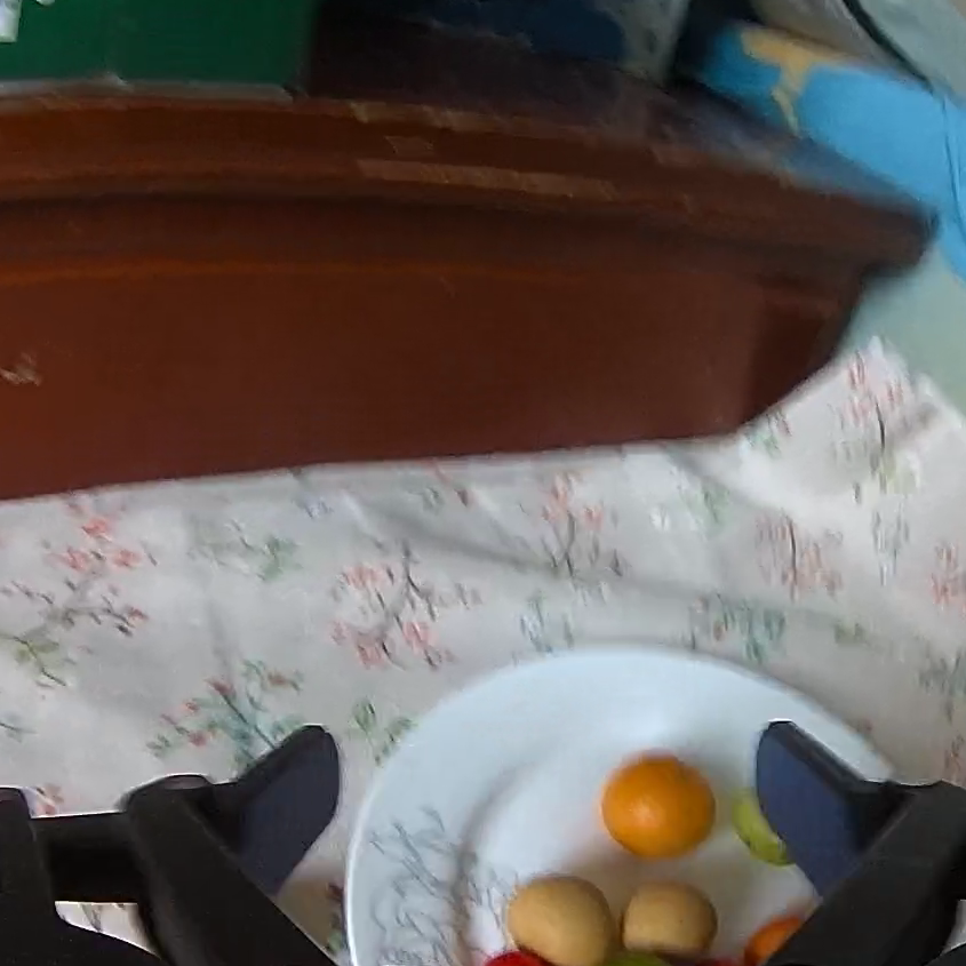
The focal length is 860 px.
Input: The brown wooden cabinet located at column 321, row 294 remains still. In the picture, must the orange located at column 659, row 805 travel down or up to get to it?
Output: Up.
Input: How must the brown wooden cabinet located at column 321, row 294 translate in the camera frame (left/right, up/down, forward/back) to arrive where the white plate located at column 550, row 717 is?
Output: 3.2 inches right, 5.8 inches down, 0.2 inches back.
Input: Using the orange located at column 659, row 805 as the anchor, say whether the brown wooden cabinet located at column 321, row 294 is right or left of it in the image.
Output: Left.
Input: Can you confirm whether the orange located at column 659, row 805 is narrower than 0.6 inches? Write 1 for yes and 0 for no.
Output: 0
